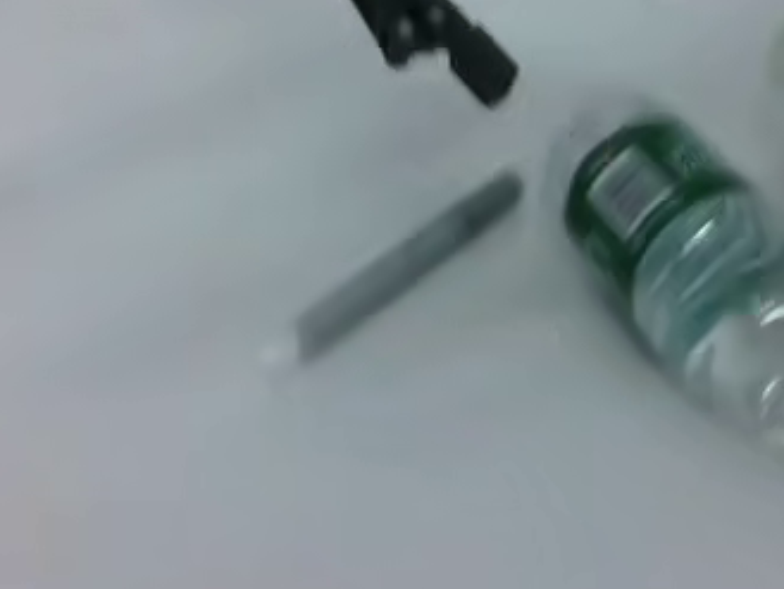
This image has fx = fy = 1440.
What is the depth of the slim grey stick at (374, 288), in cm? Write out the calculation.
True size ≈ 12.0 cm
Endpoints: (276, 363), (520, 180)
Apparent size = sqrt((520 - 276)^2 + (363 - 180)^2) = 305 px
Depth = focal length * true size / apparent size = 1440 * 12.0 / 305 = 56.7 cm
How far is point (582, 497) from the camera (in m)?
0.45
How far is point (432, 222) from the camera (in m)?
0.55
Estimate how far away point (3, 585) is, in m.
0.46
